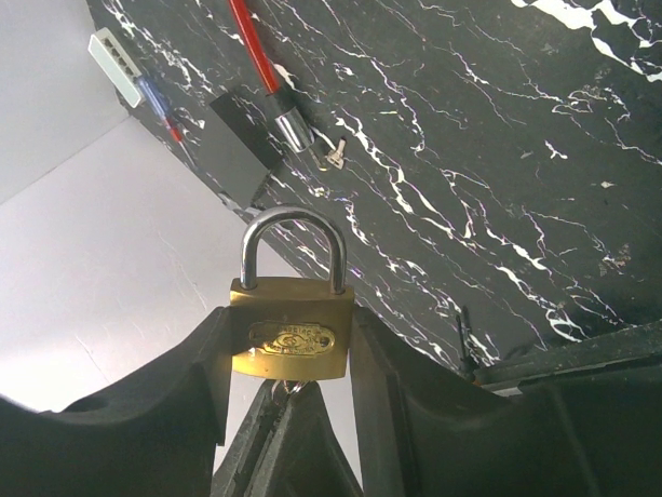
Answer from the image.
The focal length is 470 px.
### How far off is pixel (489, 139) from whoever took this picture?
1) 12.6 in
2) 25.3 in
1

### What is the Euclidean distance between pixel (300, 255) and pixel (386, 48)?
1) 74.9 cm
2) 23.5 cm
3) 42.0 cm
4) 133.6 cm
3

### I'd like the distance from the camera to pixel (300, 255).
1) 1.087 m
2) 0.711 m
2

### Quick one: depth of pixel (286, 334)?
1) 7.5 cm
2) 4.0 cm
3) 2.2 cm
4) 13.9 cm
4

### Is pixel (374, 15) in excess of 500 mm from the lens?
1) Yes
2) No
2

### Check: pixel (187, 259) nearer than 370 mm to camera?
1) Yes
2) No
2

